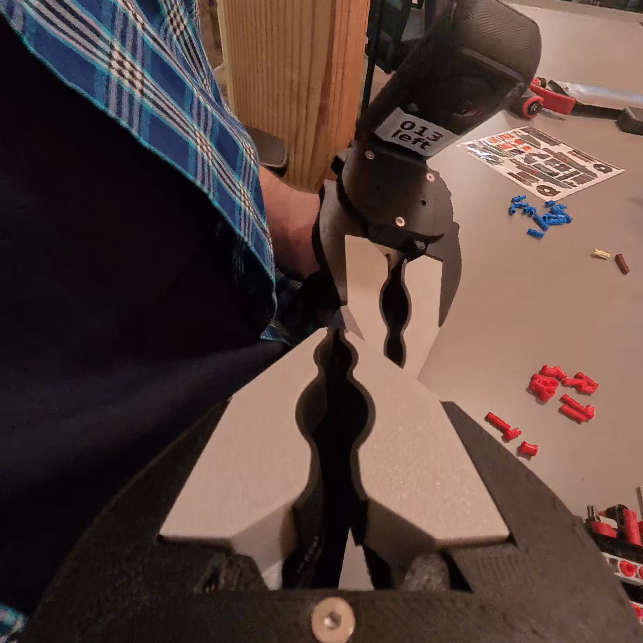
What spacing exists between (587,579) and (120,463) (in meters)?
0.12

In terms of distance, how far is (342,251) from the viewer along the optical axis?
0.648 feet

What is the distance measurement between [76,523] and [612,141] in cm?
73.7

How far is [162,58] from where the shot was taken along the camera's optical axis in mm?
134

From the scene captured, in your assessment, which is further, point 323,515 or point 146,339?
point 323,515

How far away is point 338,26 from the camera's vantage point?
51.8 centimetres

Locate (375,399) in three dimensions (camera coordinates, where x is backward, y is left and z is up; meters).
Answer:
(-0.093, -0.014, -0.021)

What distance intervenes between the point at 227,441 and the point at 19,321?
0.07m

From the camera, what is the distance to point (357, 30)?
1.854ft

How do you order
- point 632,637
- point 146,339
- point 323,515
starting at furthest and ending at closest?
point 323,515, point 146,339, point 632,637

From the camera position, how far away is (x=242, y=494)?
0.221 feet

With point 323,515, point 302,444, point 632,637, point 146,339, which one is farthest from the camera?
point 323,515

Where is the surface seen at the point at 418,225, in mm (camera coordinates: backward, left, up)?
(-216, -56, 53)

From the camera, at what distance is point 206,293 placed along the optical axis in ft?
0.58

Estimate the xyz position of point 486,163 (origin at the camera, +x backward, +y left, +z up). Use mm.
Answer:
(-476, -206, 191)

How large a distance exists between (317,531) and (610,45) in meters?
1.32

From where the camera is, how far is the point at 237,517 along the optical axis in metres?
0.06

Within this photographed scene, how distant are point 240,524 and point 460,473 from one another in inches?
1.74

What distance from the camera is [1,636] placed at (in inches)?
3.00

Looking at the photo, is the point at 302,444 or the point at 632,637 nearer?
the point at 632,637

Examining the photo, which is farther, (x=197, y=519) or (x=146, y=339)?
(x=146, y=339)

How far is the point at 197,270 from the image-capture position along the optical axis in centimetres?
17.5

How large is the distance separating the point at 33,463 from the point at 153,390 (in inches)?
1.75
